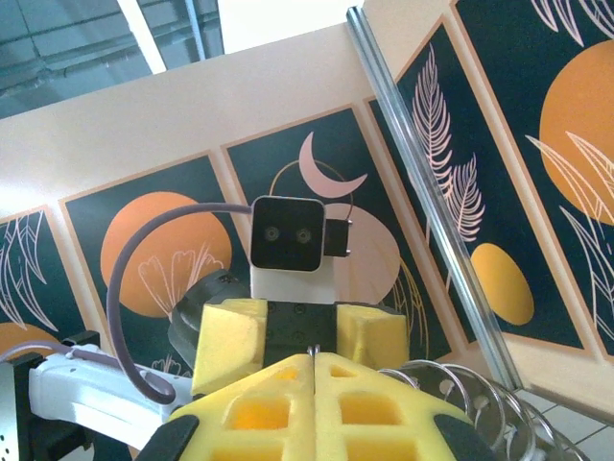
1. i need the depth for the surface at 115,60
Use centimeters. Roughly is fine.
288
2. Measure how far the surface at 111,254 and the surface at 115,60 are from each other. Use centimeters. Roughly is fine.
273
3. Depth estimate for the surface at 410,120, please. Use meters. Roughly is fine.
0.87
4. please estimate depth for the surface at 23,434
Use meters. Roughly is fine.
0.36
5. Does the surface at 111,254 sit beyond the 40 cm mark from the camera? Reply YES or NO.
YES
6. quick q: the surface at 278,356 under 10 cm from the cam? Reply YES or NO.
NO
